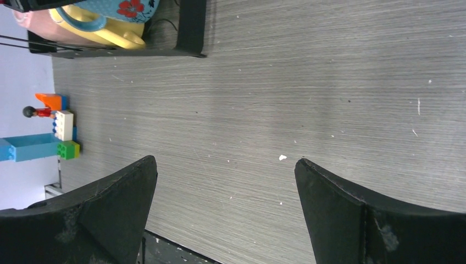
**Question:** Lateral offset, tool tip to the light blue cup at (133, 11)?
**Answer:** left: 101mm

**Question:** How far left or right of the fingertips is the pink mug?
**Answer:** left: 269mm

**Question:** Check the distance from my fingertips to the yellow cup at (120, 34).
**Answer:** 280mm

**Question:** Distance of the light blue cup at (133, 11) from the lens?
**Answer:** 255mm

